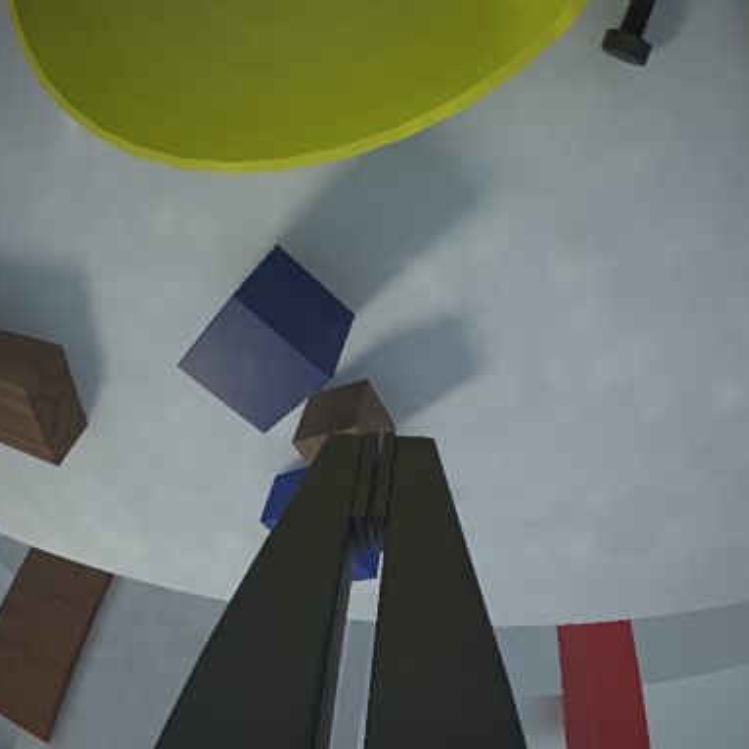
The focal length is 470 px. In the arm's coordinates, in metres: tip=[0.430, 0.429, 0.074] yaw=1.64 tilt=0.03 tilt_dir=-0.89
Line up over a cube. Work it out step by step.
Cube: pixel (341, 415)
Spot straight below the gripper: (418, 259)
Error right in the image ≈ -0.030 m
Error up in the image ≈ -0.060 m
Image right, in the arm's axes = (cos(yaw), sin(yaw)) = (cos(1.64), sin(1.64)) = (-0.069, 0.998)
Image up, in the arm's axes = (-sin(yaw), cos(yaw)) = (-0.998, -0.069)
Move = error right × image right + error up × image up = -0.030 × (-0.069, 0.998) + (-0.060) × (-0.998, -0.069) = (0.062, -0.026) m
New position = tip + move = (0.430, 0.429) + (0.062, -0.026) = (0.492, 0.403) m
Length of the move = √(0.062² + (-0.026)²) = 0.067 m
Already lined up (within 0.02 m)? 0.067 ≥ 0.02, so no
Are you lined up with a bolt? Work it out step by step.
Bolt: pixel (630, 34)
Spot straight below the gripper: (418, 259)
Error right in the image ≈ 0.061 m
Error up in the image ≈ 0.086 m
Image right, in the arm's axes = (cos(yaw), sin(yaw)) = (cos(1.64), sin(1.64)) = (-0.069, 0.998)
Image up, in the arm's axes = (-sin(yaw), cos(yaw)) = (-0.998, -0.069)
Move = error right × image right + error up × image up = 0.061 × (-0.069, 0.998) + 0.086 × (-0.998, -0.069) = (-0.090, 0.055) m
New position = tip + move = (0.430, 0.429) + (-0.090, 0.055) = (0.340, 0.484) m
Length of the move = √((-0.090)² + 0.055²) = 0.105 m
Lined up (within 0.02 m)? 0.105 ≥ 0.02, so no
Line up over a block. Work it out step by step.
Block: pixel (270, 343)
Spot straight below the gripper: (418, 259)
Error right in the image ≈ -0.044 m
Error up in the image ≈ -0.012 m
Image right, in the arm's axes = (cos(yaw), sin(yaw)) = (cos(1.64), sin(1.64)) = (-0.069, 0.998)
Image up, in the arm's axes = (-sin(yaw), cos(yaw)) = (-0.998, -0.069)
Move = error right × image right + error up × image up = -0.044 × (-0.069, 0.998) + (-0.012) × (-0.998, -0.069) = (0.015, -0.043) m
New position = tip + move = (0.430, 0.429) + (0.015, -0.043) = (0.445, 0.386) m
Length of the move = √(0.015² + (-0.043)²) = 0.046 m
Already lined up (within 0.02 m)? 0.046 ≥ 0.02, so no
